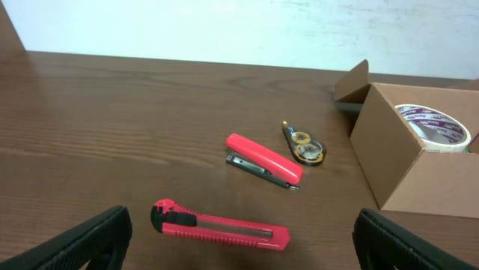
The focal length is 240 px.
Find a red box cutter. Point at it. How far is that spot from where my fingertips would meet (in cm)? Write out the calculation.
Where the fingertips would meet: pixel (239, 221), depth ≈ 9.5 cm
Red box cutter: pixel (177, 221), depth ≈ 24.6 cm
Forward = object depth − fingertip depth = 24.6 − 9.5 = 15.1 cm
Right of the fingertips ≈ -6.5 cm
Down from the fingertips ≈ 5.3 cm
Distance = √(forward² + right² + down²) = √(15.1² + (-6.5)² + 5.3²) = 17.3 cm
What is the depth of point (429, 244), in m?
0.067
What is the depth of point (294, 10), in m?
0.518
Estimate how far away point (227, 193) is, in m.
0.293
